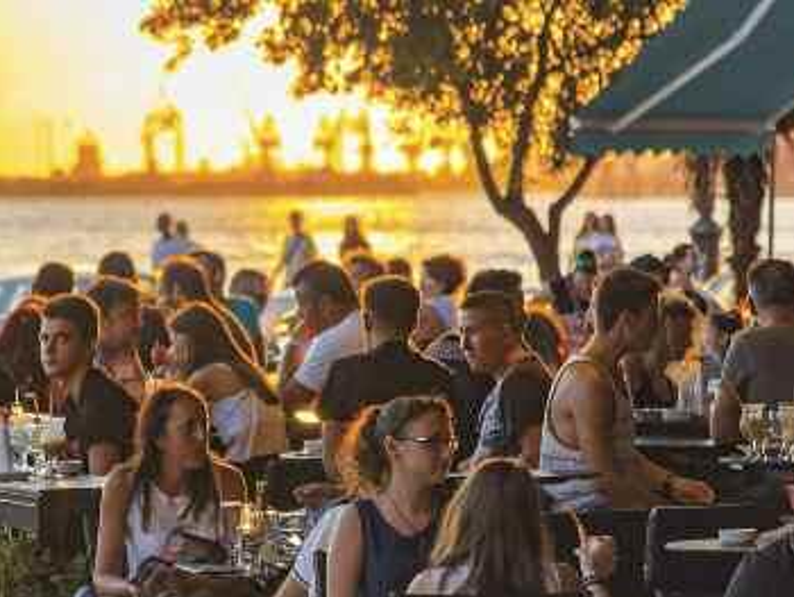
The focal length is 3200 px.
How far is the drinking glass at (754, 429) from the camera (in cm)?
1295.3
